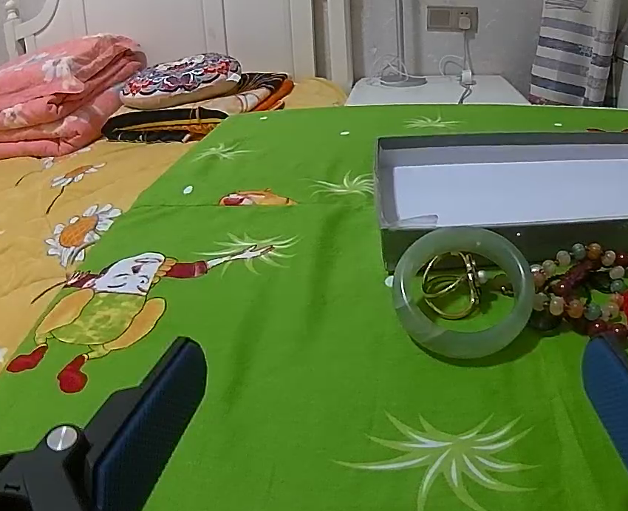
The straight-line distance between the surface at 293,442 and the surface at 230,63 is 124.5 cm.
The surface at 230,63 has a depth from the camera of 124.2 cm.
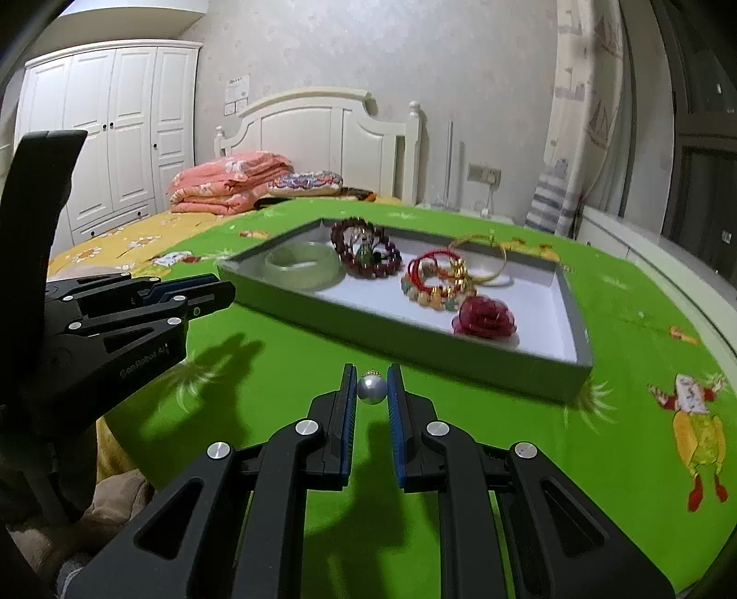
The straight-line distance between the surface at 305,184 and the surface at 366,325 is 118.4 cm.
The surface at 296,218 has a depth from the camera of 47.5 cm.
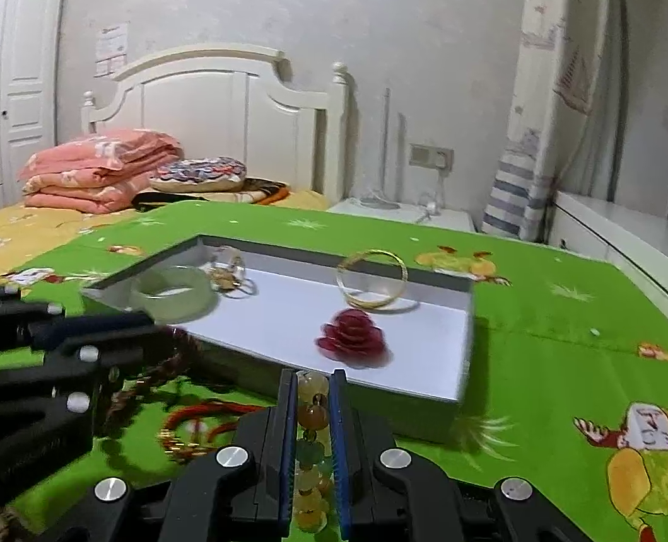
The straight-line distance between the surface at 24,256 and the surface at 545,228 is 148.1 cm.
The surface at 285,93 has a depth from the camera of 151.0 cm.
